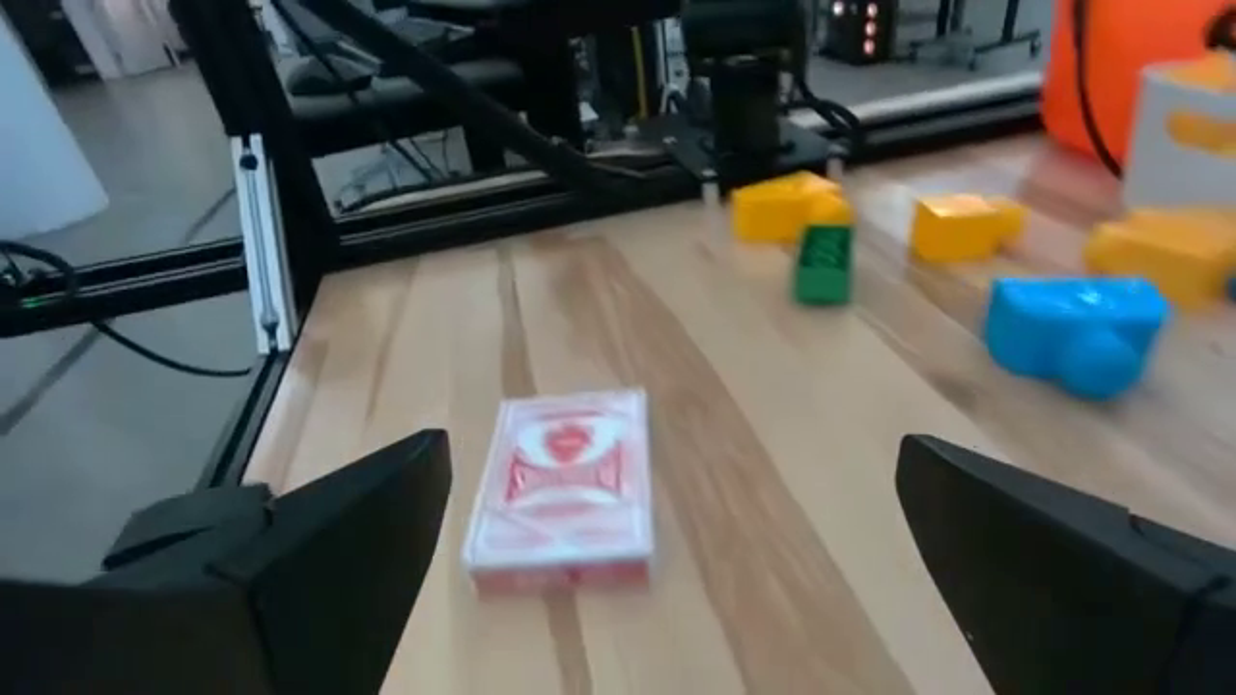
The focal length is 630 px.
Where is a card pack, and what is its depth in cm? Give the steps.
Position in the image: (562, 481)
Opposite edges: (478, 494), (651, 485)
Size in the image = sqrt((651 - 478)^2 + (494 - 485)^2) = 173 px
True size: about 6.7 cm
Distance = focal length * true size / size in the image = 630 * 6.7 / 173 = 24.4 cm
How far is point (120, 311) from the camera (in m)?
0.466
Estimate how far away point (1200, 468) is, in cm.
23.1
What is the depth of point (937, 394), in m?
0.283
